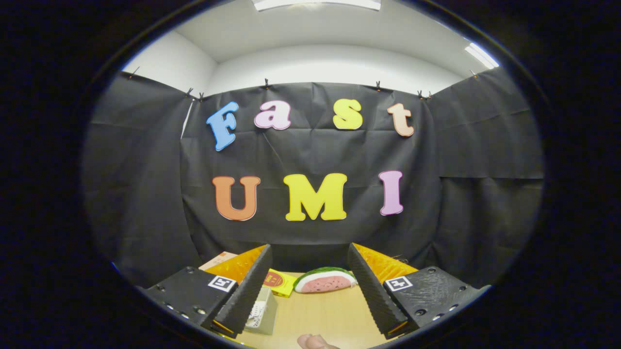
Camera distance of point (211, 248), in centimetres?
78.1 cm.

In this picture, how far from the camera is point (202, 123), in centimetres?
86.6 cm.

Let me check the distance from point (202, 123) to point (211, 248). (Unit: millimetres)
1036 mm.

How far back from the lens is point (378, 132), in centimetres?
84.6 cm.

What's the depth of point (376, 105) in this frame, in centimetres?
85.9 cm.

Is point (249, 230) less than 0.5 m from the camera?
No.

